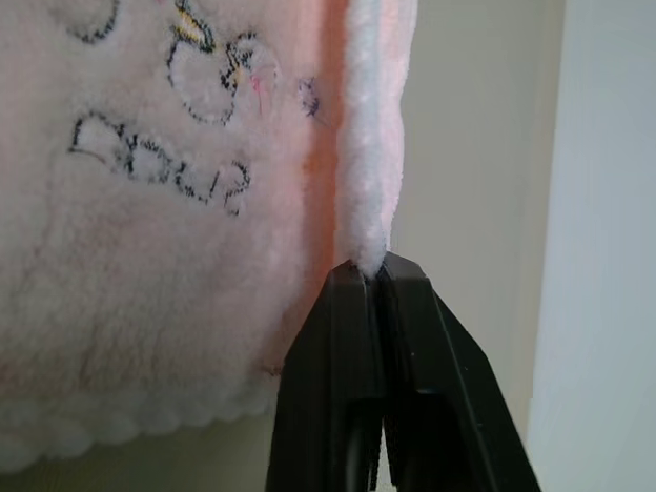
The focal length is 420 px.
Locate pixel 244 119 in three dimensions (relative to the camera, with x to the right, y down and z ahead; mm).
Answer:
(-19, -29, 94)

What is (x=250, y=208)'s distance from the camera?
9.3 cm

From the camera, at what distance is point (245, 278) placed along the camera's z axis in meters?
0.09

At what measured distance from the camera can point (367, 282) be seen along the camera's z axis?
80mm

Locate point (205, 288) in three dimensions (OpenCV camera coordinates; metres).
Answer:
(-0.025, 0.009, 0.085)

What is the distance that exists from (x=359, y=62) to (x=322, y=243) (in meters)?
0.04

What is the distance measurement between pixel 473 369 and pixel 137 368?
0.06 metres

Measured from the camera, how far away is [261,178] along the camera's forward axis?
96 millimetres

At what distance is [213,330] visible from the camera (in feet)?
0.28

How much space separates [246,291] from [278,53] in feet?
0.19

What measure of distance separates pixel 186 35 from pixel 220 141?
22 mm

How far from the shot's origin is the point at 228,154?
9.1 centimetres

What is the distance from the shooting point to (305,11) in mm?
101

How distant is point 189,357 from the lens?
0.270ft

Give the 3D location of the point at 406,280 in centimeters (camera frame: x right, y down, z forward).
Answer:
(1.4, 0.6, 7.5)

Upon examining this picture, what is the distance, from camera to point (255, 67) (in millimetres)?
96
